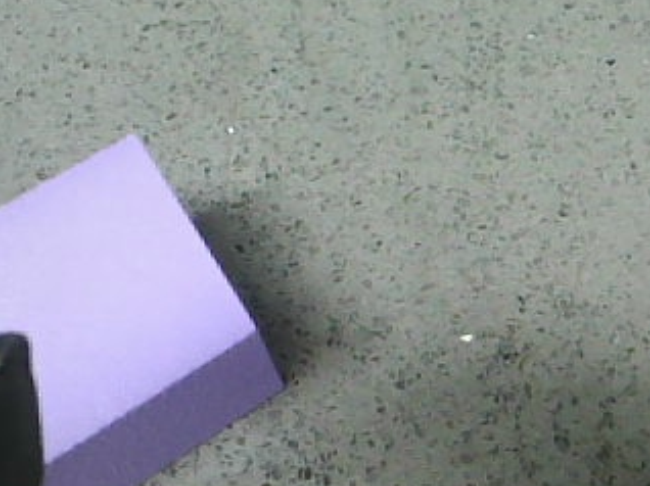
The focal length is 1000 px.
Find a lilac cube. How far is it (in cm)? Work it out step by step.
Pixel: (95, 264)
Opposite edges: (13, 200), (171, 460)
Size in pixels = √((171 - 13)² + (460 - 200)²) = 304 px
Actual size ≈ 7.7 cm
Distance = focal length × actual size / size in pixels = 1000 × 7.7 / 304 = 25.3 cm
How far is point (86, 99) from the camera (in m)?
0.318
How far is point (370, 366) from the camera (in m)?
0.280
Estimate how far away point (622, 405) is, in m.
0.274
